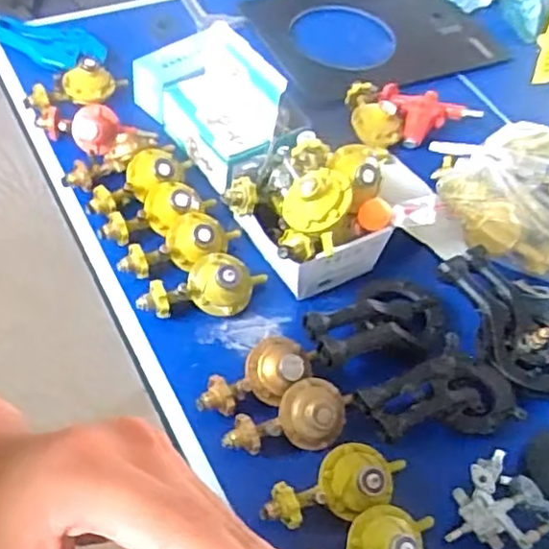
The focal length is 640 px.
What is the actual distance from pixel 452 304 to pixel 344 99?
47.8cm

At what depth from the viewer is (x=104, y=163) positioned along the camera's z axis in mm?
961

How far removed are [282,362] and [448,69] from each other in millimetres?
915

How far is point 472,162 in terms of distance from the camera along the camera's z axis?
3.397 feet

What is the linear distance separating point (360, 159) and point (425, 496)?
428mm

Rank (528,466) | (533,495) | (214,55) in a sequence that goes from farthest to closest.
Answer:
(214,55) > (528,466) > (533,495)

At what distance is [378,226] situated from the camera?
0.889 meters

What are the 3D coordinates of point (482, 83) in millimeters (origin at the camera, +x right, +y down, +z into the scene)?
(384, -352, 1340)

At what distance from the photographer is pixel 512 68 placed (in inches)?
53.88

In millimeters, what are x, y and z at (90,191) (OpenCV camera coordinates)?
(-266, -115, 918)

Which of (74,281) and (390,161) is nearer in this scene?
(390,161)

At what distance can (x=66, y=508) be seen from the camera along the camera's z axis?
7.07 inches

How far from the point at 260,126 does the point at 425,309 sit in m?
0.352

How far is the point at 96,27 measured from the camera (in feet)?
3.915

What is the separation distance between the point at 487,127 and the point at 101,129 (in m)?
0.629

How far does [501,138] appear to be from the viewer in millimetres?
1058

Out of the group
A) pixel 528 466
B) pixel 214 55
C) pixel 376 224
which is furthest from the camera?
pixel 214 55

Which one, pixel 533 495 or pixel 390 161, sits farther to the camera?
pixel 390 161

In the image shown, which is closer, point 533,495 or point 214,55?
point 533,495

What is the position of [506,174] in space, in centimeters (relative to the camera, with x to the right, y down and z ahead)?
(33.3, -13.9, 102.0)

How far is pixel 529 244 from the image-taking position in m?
0.981

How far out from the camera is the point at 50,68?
44.81 inches
